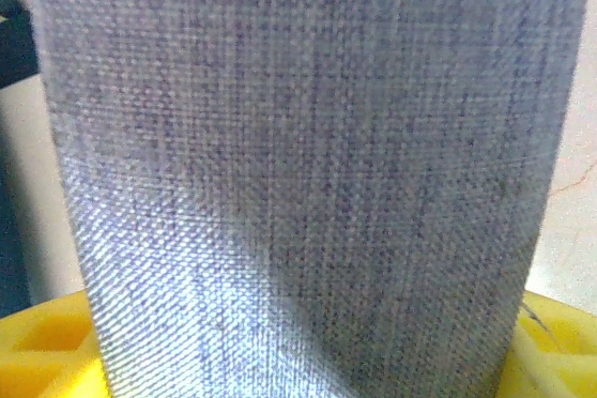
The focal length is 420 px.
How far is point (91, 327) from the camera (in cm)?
6.9
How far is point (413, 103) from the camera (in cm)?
5.1
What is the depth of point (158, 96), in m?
0.050
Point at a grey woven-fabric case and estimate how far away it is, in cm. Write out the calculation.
Location: (303, 134)
Edge pixels: (56, 144), (557, 144)
Apparent size = 557 − 56 = 501 px
True size ≈ 6.5 cm
Distance from the camera = focal length × true size ÷ apparent size = 420 × 6.5 ÷ 501 = 5.4 cm
